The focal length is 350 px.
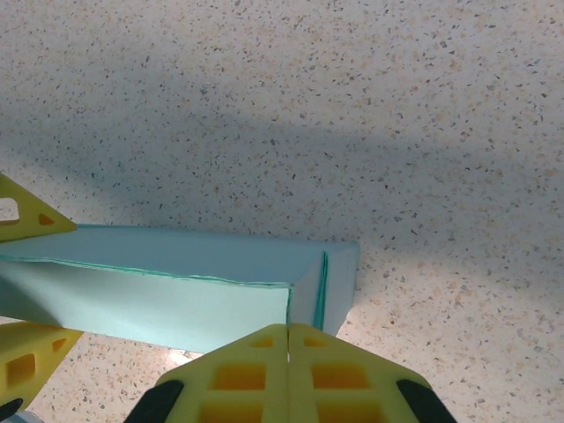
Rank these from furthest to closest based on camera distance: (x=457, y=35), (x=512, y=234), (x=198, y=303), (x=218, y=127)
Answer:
1. (x=218, y=127)
2. (x=457, y=35)
3. (x=512, y=234)
4. (x=198, y=303)

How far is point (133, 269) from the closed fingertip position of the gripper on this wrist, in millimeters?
61

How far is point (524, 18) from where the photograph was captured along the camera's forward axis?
20.3cm

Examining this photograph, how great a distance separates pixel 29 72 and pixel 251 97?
0.231m

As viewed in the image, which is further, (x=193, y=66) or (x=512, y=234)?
(x=193, y=66)

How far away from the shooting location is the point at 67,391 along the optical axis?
260 mm

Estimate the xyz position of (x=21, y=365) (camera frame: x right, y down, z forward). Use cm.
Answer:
(-10.4, 6.0, 13.6)

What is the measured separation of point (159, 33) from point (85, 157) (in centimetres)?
12.0

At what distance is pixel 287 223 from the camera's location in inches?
8.98

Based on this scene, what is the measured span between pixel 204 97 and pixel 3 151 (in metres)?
0.210

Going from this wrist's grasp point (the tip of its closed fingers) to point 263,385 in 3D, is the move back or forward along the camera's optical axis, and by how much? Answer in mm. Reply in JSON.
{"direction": "back", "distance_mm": 22}

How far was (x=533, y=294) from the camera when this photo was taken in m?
0.183

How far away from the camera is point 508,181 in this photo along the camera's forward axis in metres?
0.194

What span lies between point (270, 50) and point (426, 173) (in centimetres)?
14.0

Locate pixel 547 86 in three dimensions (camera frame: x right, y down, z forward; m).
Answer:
(0.151, -0.073, 0.194)

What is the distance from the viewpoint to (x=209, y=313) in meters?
0.119

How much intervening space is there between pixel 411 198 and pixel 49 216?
0.188 metres

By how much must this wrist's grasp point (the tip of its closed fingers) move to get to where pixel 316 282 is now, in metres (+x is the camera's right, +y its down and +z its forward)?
(0.011, -0.009, 0.039)

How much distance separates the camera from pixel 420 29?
220mm

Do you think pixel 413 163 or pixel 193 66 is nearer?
pixel 413 163

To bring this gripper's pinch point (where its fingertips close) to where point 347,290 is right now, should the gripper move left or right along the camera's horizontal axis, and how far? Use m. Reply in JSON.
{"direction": "right", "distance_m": 0.034}

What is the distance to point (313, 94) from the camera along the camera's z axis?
0.770ft

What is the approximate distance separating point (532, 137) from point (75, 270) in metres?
0.238

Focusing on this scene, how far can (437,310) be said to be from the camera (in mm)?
196

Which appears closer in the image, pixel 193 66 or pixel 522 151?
pixel 522 151

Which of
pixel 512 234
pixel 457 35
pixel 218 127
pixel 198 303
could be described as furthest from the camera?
pixel 218 127

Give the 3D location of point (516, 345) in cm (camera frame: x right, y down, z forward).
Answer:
(12.5, 7.0, 18.2)
